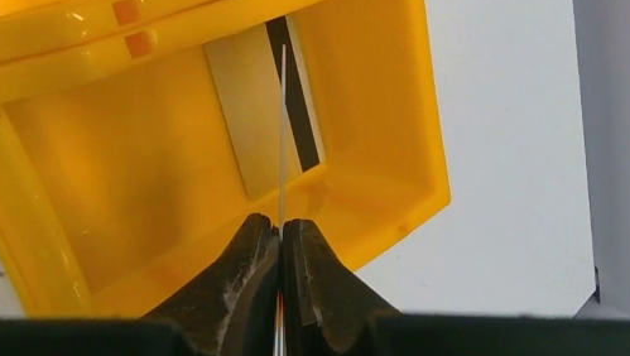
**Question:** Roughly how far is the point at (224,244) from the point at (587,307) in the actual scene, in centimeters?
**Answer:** Around 49.6 centimeters.

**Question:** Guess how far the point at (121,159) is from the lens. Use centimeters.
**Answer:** Around 23.4 centimeters.

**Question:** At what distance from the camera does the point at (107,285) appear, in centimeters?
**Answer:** Around 24.0 centimeters.

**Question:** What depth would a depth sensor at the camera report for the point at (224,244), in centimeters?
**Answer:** Around 26.2 centimeters.

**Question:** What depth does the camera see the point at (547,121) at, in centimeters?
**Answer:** Around 45.9 centimeters.

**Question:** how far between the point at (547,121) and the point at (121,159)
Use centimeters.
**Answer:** Around 35.8 centimeters.

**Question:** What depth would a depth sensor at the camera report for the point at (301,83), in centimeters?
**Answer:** Around 28.6 centimeters.

